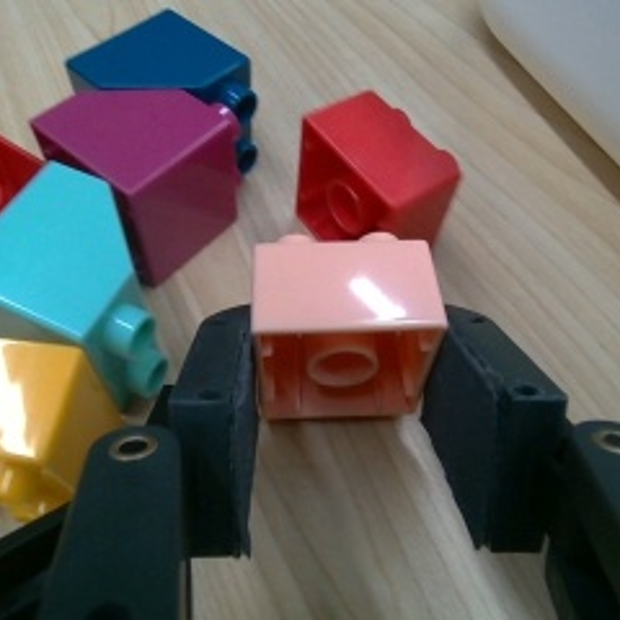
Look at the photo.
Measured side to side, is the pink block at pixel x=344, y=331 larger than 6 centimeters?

no

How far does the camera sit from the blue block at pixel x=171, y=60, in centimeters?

~12.8 centimeters

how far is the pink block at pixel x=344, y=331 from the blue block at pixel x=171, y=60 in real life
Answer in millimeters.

~85 millimeters

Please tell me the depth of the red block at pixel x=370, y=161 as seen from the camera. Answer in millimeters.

~113 millimeters

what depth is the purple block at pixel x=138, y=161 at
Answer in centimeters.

~11.0 centimeters

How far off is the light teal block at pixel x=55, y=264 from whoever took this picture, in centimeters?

~9.7 centimeters

